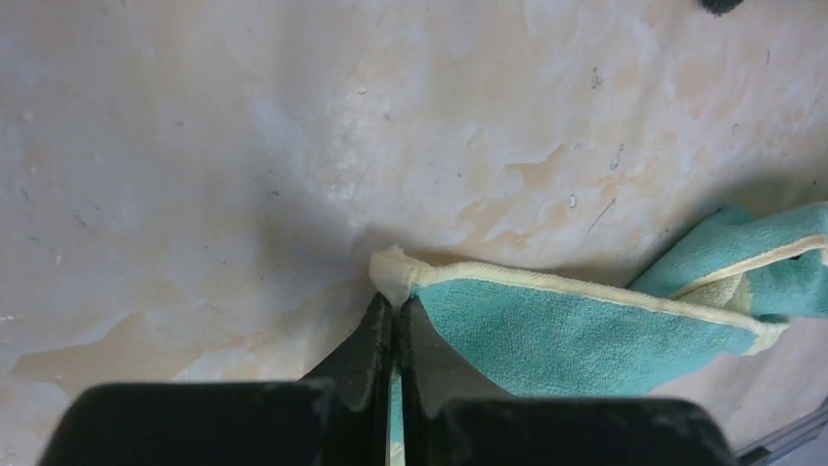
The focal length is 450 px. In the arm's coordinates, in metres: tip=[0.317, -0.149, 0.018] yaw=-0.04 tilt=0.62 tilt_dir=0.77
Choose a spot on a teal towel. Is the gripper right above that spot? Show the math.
Teal towel: pixel (562, 336)
Spot straight below the gripper: (389, 297)
Offset right in the image ≈ 0.068 m
Offset up in the image ≈ -0.027 m
Image right, in the arm's axes = (cos(yaw), sin(yaw)) = (cos(-0.04), sin(-0.04)) = (0.999, -0.040)
Image up, in the arm's axes = (-sin(yaw), cos(yaw)) = (0.040, 0.999)
Move = offset right × image right + offset up × image up = 0.068 × (0.999, -0.040) + (-0.027) × (0.040, 0.999) = (0.067, -0.030) m
Target = tip + move = (0.317, -0.149) + (0.067, -0.030) = (0.384, -0.179) m
Distance to move = √(0.067² + (-0.030)²) = 0.073 m
Lined up (within 0.02 m)? 0.073 ≥ 0.02, so no
